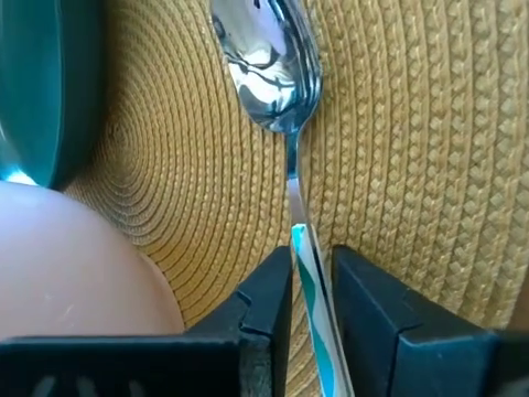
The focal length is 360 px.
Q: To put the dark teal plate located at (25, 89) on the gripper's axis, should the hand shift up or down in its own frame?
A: up
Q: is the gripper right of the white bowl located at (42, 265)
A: yes
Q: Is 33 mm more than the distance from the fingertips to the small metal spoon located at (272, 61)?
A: no
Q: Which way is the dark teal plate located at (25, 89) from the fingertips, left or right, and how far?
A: left: 18.9 cm
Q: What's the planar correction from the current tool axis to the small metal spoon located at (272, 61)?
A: left: 1.3 cm; up: 5.7 cm
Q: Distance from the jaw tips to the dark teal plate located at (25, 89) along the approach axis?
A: roughly 16.3 cm
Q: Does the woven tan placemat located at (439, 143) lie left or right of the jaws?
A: right
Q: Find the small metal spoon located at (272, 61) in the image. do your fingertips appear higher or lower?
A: lower
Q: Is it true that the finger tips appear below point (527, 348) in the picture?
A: no
